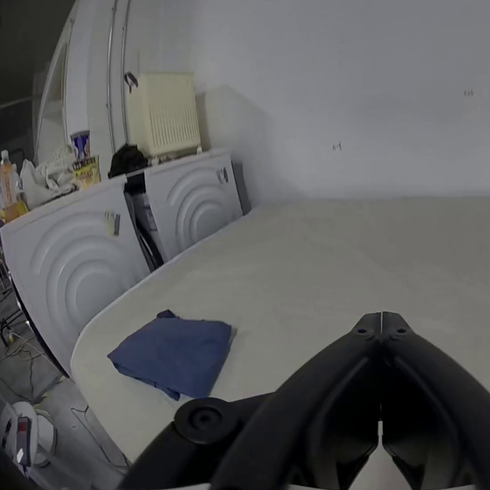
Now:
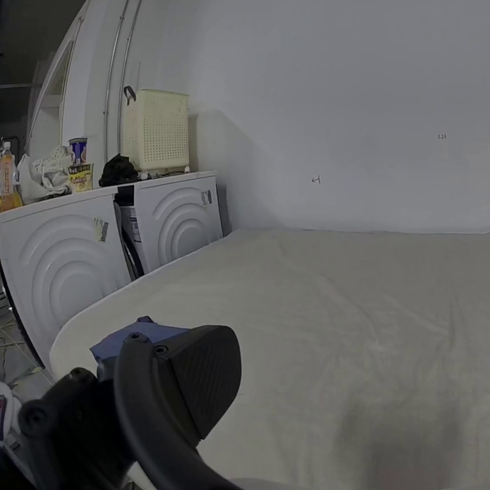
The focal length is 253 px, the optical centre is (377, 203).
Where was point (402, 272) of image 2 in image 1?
[440, 238]
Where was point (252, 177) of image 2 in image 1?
[268, 151]
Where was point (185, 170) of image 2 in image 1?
[197, 150]
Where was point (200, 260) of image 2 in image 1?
[220, 242]
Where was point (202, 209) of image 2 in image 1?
[219, 189]
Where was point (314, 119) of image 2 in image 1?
[330, 83]
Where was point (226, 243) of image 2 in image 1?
[246, 223]
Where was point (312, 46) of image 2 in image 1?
[320, 9]
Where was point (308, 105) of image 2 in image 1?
[322, 70]
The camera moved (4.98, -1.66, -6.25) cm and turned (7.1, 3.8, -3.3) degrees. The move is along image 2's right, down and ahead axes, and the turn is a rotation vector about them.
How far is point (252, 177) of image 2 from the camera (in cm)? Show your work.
Same point in image 1: (268, 151)
Lens distortion: too large to triangulate
Depth ≈ 136.0 cm
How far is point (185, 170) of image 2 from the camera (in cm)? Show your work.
Same point in image 1: (197, 150)
Lens distortion: too large to triangulate
Depth ≈ 125.0 cm
